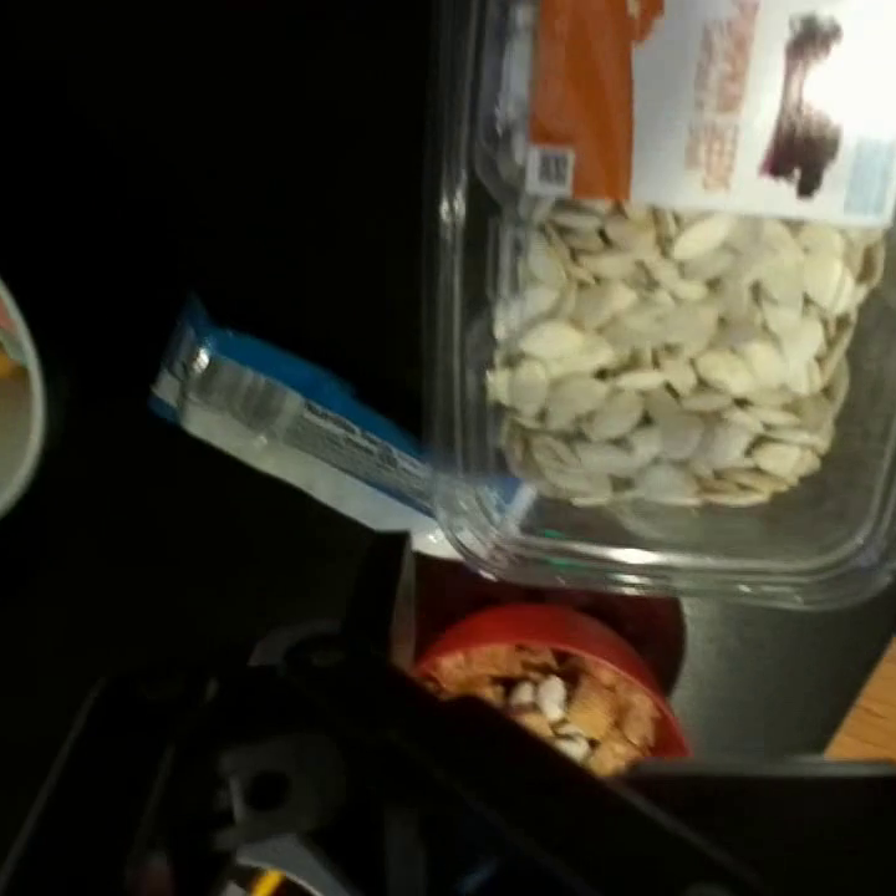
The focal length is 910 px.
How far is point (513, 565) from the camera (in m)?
0.296
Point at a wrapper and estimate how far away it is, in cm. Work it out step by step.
Position in the image: (298, 422)
Opposite edges: (284, 481), (339, 380)
Size in the image = sqrt((339 - 284)^2 + (481 - 380)^2) = 115 px
Real size ≈ 4.2 cm
Distance from the camera = focal length * real size / size in the image = 910 * 4.2 / 115 = 33.2 cm
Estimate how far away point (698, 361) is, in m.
0.268
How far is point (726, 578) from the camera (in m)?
0.268
